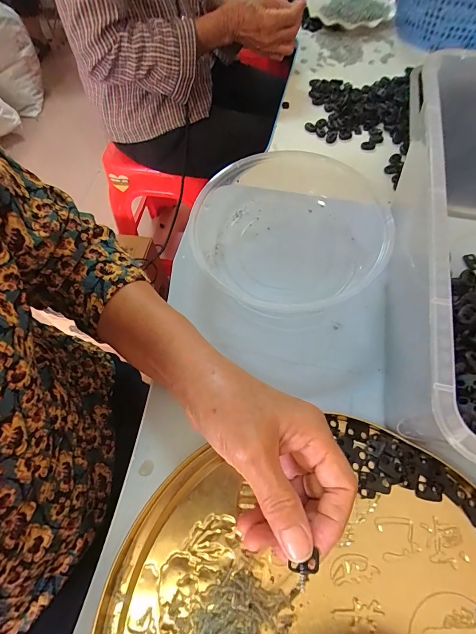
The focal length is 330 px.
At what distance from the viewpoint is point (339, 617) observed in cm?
23.1

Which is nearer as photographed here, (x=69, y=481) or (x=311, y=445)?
(x=311, y=445)

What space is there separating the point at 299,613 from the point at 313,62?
845 millimetres

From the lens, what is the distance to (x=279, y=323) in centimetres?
32.6

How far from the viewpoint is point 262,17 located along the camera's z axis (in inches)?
20.43

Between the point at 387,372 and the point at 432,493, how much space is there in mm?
95

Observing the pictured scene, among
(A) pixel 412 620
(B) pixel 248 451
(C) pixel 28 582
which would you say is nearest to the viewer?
(B) pixel 248 451

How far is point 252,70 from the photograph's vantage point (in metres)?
0.746

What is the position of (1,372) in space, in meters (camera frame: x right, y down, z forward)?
(-0.149, 0.035, 0.209)

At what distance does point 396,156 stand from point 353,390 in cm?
41.7

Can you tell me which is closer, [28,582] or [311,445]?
[311,445]

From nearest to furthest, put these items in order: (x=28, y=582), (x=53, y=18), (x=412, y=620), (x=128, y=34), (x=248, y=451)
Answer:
(x=248, y=451)
(x=412, y=620)
(x=28, y=582)
(x=128, y=34)
(x=53, y=18)

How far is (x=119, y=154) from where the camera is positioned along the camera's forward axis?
2.549ft

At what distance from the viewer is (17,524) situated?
10.31 inches

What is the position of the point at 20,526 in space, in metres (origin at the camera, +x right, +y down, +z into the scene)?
(-0.170, 0.163, 0.263)

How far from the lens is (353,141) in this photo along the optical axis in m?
0.549

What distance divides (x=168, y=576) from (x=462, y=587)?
20.2 cm

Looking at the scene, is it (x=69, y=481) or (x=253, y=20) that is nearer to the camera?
(x=69, y=481)

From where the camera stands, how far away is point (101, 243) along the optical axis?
313 millimetres

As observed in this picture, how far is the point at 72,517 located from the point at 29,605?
3.38 inches

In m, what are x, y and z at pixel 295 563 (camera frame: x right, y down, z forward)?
(0.032, 0.138, 0.192)

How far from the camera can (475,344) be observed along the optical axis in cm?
27.1

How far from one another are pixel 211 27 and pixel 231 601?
0.779 meters
